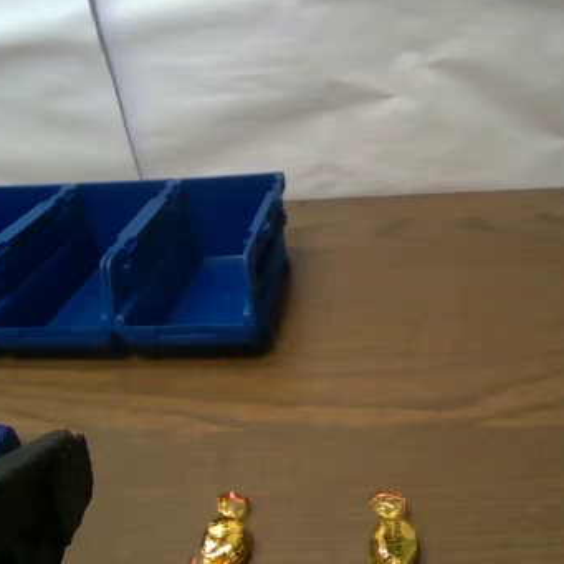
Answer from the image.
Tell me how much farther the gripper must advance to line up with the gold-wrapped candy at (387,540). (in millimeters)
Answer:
Approx. 89 millimeters.
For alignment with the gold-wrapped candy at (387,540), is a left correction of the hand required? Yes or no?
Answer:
no
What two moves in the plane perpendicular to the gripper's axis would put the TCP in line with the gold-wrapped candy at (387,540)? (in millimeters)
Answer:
17 millimeters right, 155 millimeters down.
